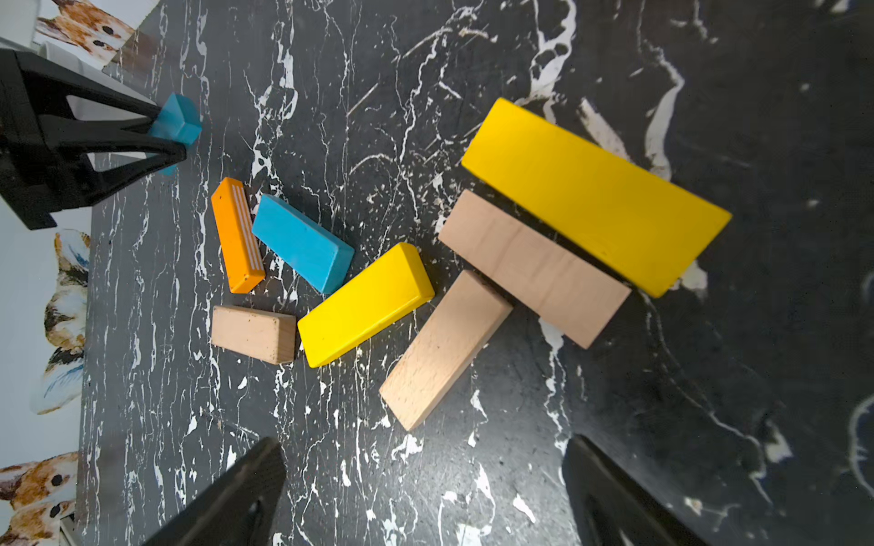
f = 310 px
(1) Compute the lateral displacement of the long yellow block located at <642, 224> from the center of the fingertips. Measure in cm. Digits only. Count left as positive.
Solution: -7.2
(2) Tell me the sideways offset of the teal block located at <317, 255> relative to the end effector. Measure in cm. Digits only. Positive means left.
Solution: +6.8
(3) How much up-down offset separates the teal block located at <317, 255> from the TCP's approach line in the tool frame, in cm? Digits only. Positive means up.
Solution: +1.5
